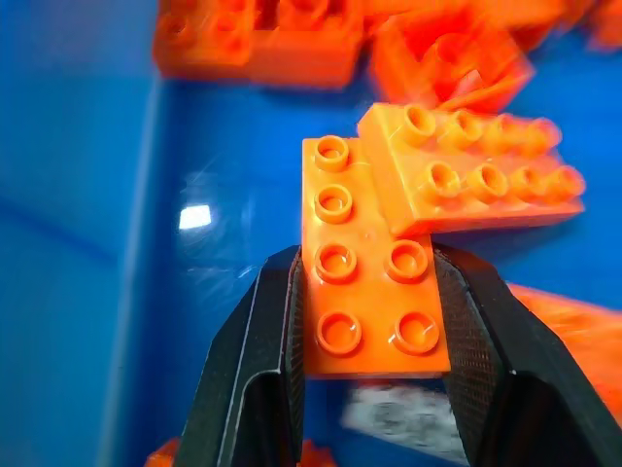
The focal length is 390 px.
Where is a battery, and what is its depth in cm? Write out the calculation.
Position in the image: (403, 410)
Edge pixels: (402, 446), (421, 387)
Apparent size = sqrt((421 - 402)**2 + (446 - 387)**2) = 62 px
Real size ~ 1.5 cm
Depth = focal length * real size / apparent size = 390 * 1.5 / 62 = 9.4 cm
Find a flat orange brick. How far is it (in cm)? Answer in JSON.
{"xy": [364, 292], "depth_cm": 8.9}
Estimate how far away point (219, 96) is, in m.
0.12
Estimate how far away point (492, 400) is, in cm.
6.3
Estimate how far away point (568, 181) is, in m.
0.11
